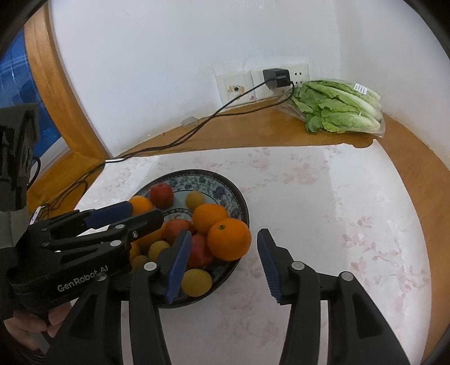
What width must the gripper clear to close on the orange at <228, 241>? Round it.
3 cm
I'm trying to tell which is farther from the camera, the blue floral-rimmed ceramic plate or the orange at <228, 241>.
the blue floral-rimmed ceramic plate
